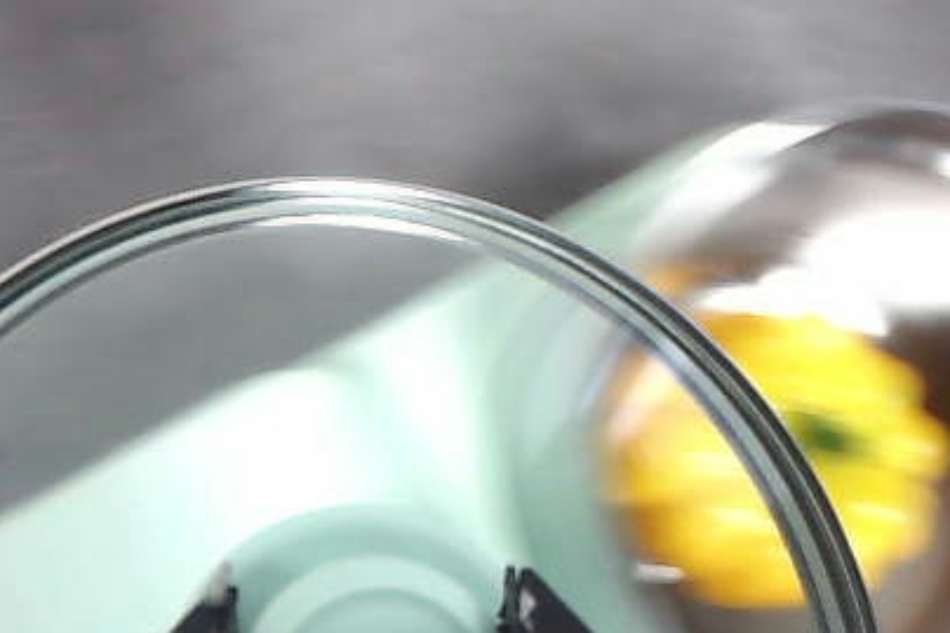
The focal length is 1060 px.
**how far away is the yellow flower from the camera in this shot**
Maybe 28.2 cm.

